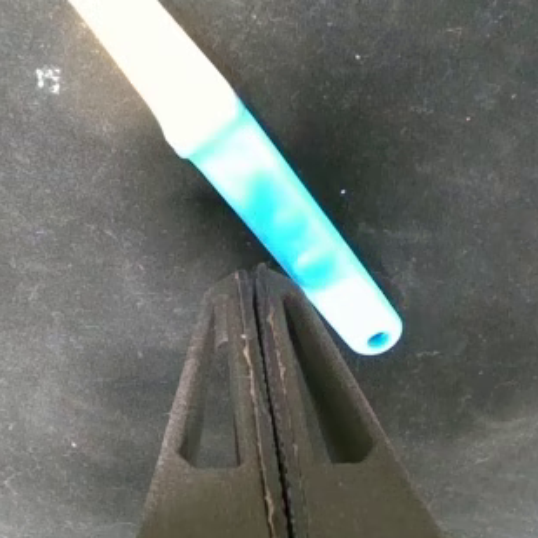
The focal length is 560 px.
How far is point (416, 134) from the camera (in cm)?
11.2
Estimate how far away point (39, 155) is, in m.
0.11
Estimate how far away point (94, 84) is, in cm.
10.6
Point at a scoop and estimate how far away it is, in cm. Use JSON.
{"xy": [256, 166], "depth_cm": 11.0}
